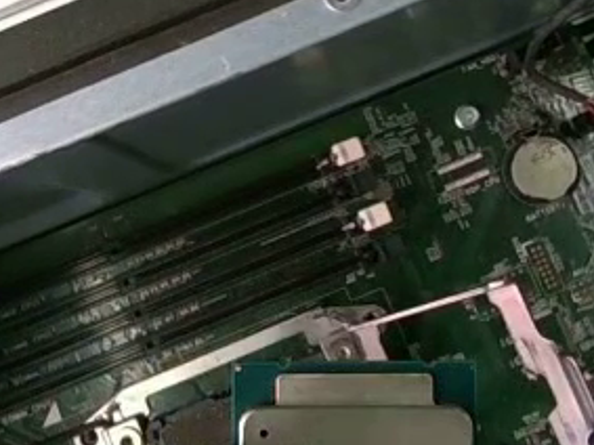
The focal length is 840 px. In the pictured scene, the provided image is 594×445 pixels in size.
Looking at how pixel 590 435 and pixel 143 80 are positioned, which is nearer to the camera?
pixel 143 80

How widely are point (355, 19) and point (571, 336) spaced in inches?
6.87

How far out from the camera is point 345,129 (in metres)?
0.260

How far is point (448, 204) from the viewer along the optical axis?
25.9 centimetres

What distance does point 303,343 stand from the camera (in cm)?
25.8

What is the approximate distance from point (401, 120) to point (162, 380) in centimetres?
10.9

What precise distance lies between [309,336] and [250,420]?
10.4 cm

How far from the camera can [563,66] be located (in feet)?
0.846

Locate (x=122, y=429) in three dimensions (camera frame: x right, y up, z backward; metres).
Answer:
(-0.053, -0.062, -0.258)

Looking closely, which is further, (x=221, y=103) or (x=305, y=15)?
(x=221, y=103)

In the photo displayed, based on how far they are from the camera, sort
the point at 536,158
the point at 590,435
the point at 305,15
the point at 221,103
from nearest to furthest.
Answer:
the point at 305,15
the point at 221,103
the point at 590,435
the point at 536,158

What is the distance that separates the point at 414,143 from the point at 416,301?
0.159ft

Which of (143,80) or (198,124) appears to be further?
(198,124)

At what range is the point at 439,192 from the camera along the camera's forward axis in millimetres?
259

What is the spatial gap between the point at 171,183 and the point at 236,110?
0.068 m

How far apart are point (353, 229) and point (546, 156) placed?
63 mm

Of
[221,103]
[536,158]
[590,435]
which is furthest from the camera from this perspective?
[536,158]

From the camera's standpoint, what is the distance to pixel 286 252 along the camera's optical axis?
0.260m

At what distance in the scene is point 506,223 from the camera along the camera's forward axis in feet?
0.849

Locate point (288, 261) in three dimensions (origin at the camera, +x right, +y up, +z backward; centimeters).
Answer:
(-0.3, -1.2, -26.1)

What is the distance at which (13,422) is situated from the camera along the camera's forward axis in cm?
26.2

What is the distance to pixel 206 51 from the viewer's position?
0.114 meters

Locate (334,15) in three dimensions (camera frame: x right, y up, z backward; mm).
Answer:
(5, 29, -114)
